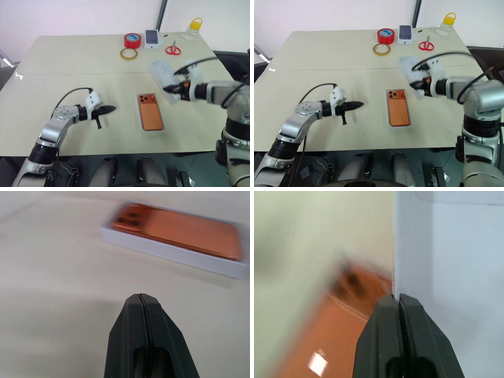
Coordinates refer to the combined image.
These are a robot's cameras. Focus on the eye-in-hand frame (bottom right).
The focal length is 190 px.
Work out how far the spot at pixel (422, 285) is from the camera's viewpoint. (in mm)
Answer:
107 millimetres
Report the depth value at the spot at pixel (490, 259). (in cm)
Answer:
11 centimetres
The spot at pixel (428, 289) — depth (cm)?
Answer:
11 centimetres
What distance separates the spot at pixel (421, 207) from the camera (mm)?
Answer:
115 millimetres
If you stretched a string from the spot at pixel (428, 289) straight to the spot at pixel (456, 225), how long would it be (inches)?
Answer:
2 inches
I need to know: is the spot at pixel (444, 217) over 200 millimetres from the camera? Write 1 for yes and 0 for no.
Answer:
0
